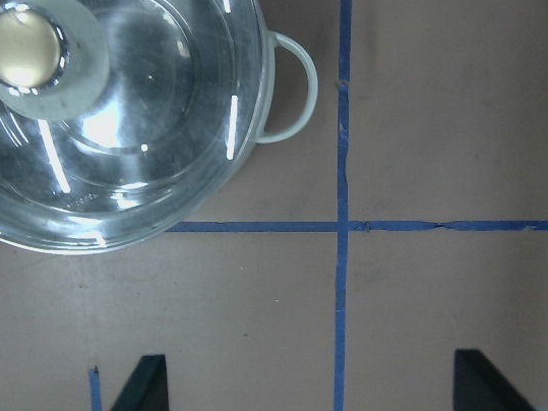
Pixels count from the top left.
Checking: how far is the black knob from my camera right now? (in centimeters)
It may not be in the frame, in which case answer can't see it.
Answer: can't see it
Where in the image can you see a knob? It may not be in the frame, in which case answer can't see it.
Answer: (x=21, y=43)
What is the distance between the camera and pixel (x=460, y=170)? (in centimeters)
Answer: 44.0 centimeters.
